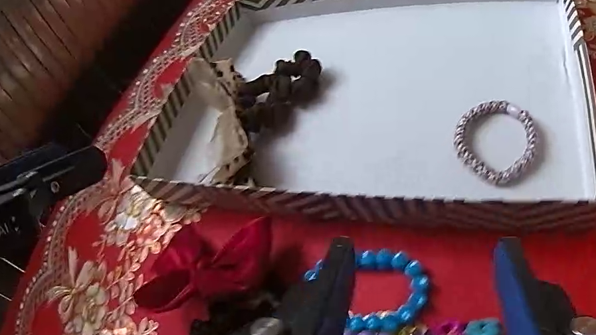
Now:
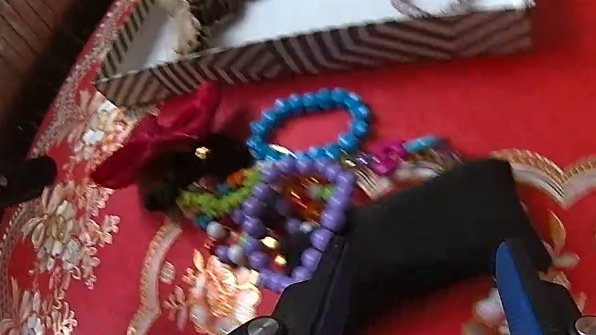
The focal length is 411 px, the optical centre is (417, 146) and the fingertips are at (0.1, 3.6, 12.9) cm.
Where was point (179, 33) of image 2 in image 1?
[223, 142]
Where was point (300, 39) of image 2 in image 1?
[361, 199]
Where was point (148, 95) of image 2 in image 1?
[189, 201]
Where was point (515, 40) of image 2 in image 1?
[583, 222]
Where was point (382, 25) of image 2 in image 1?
[450, 202]
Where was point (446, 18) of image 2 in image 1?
[516, 204]
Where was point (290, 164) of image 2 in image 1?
out of view
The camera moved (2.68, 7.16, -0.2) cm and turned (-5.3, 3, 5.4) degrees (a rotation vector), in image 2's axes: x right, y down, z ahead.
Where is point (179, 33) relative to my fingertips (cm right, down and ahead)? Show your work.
Match in image 1: (223, 142)
Lens distortion: too large to triangulate
Depth by eye ≈ 26.3 cm
Right of the camera ≈ -17.9 cm
Down from the camera ≈ -8.5 cm
From the fingertips = (right, down, depth) - fingertips = (-17.9, -8.5, 26.3) - (0.1, 3.6, 12.9) = (-18.0, -12.1, 13.4) cm
Would closing now pinch that exact spot? no
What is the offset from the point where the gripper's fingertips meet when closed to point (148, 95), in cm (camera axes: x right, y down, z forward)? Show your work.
Match in image 1: (189, 201)
Lens distortion: too large to triangulate
Depth by eye ≈ 26.4 cm
Right of the camera ≈ -20.6 cm
Down from the camera ≈ -3.9 cm
From the fingertips = (right, down, depth) - fingertips = (-20.6, -3.9, 26.4) - (0.1, 3.6, 12.9) = (-20.7, -7.5, 13.5) cm
Would closing now pinch that exact spot? no
